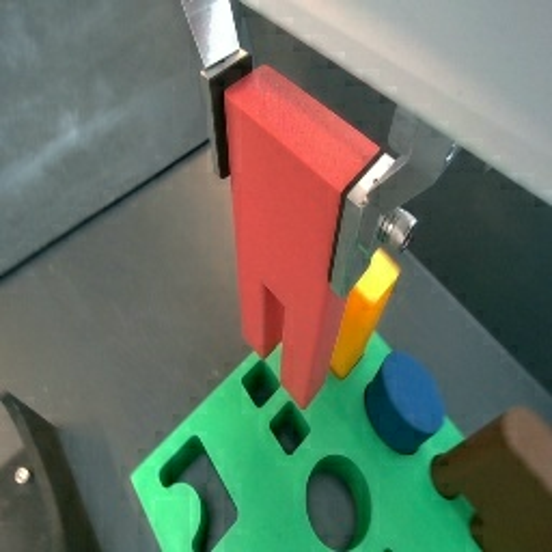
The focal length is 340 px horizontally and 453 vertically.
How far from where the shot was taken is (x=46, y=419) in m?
0.334

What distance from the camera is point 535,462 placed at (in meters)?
0.184

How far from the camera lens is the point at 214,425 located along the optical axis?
287 mm

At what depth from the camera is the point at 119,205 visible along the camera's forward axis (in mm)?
455

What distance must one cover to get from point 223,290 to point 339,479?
199 mm

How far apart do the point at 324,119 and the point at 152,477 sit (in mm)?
248

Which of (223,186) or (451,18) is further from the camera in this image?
(223,186)

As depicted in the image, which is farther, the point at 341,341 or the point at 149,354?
the point at 149,354

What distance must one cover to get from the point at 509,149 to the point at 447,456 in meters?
0.240

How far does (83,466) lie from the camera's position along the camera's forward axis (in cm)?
31.7

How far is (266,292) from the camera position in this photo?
0.196 metres

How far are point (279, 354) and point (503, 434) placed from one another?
17.6 cm

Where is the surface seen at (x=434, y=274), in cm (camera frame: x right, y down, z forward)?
(20.5, -0.1, 41.7)

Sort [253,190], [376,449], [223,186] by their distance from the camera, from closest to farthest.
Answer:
[253,190]
[376,449]
[223,186]

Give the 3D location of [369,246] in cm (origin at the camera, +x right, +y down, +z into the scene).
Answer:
(3.5, -0.8, 11.6)

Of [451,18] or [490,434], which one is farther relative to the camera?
[490,434]

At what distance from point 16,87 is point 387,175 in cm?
47.2

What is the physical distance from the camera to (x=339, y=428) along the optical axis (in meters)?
0.289

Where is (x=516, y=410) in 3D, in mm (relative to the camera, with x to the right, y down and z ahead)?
(146, 60, 197)

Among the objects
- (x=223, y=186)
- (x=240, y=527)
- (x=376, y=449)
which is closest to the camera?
(x=240, y=527)

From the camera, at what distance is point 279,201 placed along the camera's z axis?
0.136 metres

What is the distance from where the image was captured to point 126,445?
1.069 feet

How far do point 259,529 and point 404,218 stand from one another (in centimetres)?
22.3
